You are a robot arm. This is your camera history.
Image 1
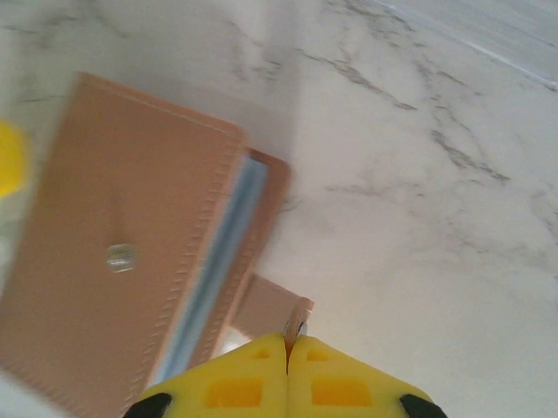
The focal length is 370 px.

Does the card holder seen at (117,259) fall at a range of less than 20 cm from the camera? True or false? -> True.
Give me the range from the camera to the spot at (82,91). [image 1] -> Approximately 12.5 cm.
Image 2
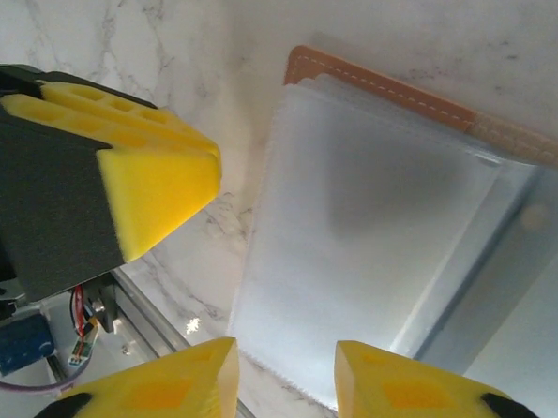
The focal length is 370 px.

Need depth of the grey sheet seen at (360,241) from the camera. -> Approximately 10.1 cm.
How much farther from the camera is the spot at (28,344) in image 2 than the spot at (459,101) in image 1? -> 54.9 cm.
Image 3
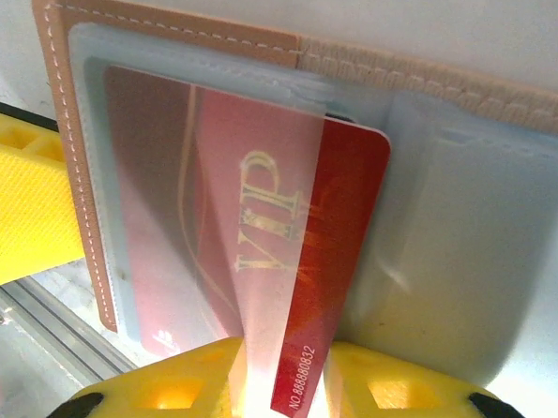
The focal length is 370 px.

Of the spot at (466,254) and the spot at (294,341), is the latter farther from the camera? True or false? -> True.
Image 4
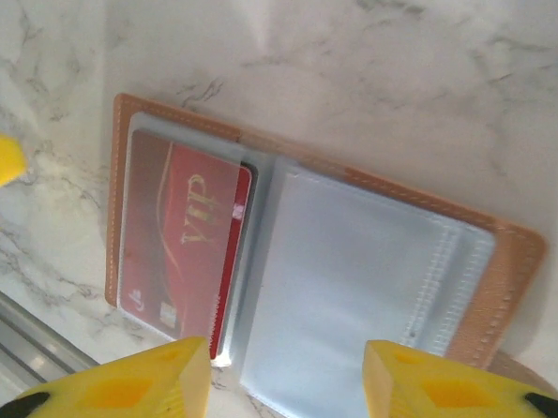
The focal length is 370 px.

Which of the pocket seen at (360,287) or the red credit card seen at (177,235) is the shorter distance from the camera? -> The pocket.
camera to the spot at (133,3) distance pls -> Approximately 14.8 cm.
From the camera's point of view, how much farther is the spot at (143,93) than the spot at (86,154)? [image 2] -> Approximately 11.3 cm.
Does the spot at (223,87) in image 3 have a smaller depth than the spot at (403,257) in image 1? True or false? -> True.
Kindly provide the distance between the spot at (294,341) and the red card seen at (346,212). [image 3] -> Approximately 3.7 cm.
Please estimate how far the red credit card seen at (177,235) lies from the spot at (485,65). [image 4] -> Approximately 11.7 cm.
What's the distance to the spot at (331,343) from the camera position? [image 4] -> Approximately 12.3 cm.
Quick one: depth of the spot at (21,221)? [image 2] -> Approximately 10.0 cm.
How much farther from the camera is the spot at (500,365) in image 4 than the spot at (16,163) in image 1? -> 2.1 cm.
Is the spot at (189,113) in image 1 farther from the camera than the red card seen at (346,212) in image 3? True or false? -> True.
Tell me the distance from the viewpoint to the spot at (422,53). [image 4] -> Approximately 10.4 cm.
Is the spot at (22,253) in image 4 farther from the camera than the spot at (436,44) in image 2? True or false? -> True.
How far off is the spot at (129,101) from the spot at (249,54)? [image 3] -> Approximately 2.7 cm.
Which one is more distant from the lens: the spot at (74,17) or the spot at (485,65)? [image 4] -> The spot at (74,17).
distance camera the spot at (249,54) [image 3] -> Approximately 6.7 cm.
